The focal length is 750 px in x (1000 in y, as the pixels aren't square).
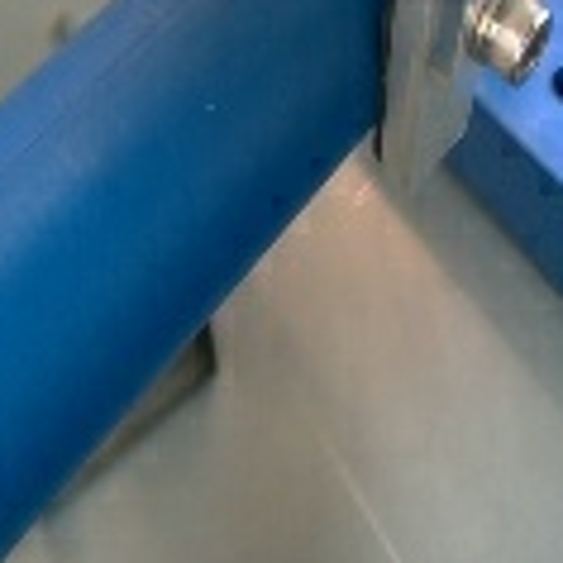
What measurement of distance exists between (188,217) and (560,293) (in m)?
0.286

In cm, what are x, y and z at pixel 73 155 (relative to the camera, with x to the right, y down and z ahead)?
(-2.8, -1.3, 9.9)

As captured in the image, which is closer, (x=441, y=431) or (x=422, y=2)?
(x=422, y=2)

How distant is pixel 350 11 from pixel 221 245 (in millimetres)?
34

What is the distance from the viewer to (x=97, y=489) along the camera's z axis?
323 millimetres

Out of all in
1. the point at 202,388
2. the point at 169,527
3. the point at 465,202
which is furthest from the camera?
the point at 465,202

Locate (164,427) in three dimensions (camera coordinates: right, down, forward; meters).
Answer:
(-0.051, 0.047, 0.333)

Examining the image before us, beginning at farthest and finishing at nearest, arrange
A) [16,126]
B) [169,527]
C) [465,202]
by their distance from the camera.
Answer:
1. [465,202]
2. [169,527]
3. [16,126]

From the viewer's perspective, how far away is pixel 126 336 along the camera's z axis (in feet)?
0.339

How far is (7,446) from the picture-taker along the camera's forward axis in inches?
3.79

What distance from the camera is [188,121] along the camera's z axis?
103mm

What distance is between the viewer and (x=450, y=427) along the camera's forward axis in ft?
1.075

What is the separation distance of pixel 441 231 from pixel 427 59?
0.264 metres

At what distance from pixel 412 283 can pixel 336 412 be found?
0.062 metres

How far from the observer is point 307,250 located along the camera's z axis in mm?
367

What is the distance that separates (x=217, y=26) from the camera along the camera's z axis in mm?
106

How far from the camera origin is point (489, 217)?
0.371m

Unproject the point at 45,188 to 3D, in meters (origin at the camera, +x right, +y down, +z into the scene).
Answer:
(-0.031, -0.009, 0.097)

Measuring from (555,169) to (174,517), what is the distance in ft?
0.647

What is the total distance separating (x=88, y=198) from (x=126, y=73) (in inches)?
0.57

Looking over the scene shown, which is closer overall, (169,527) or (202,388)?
(169,527)

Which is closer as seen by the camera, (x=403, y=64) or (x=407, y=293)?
(x=403, y=64)

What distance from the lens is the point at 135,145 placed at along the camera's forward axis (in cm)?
10.1
